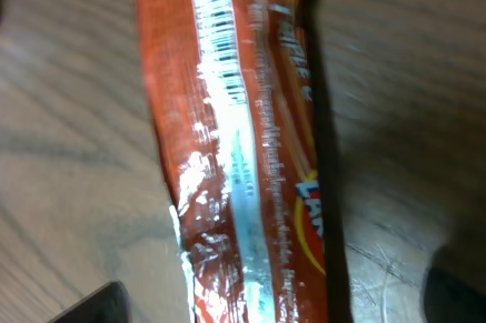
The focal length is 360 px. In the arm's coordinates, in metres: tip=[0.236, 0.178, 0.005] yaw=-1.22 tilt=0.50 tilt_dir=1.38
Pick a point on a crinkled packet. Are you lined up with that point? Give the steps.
Crinkled packet: at (222, 38)
Spot straight below the gripper: (267, 307)
Error right in the picture ~ -0.010 m
Error up in the picture ~ 0.068 m
Picture right, in the arm's axes = (cos(yaw), sin(yaw)) = (cos(-1.22), sin(-1.22)) = (0.344, -0.939)
Picture up, in the arm's axes = (-sin(yaw), cos(yaw)) = (0.939, 0.344)
Move = error right * picture right + error up * picture up = -0.010 * (0.344, -0.939) + 0.068 * (0.939, 0.344) = (0.060, 0.033) m
Target = tip + move = (0.236, 0.178) + (0.060, 0.033) = (0.296, 0.211) m
Distance to move = sqrt(0.060**2 + 0.033**2) = 0.068 m
Lined up (within 0.02 m)? 0.068 >= 0.02, so no
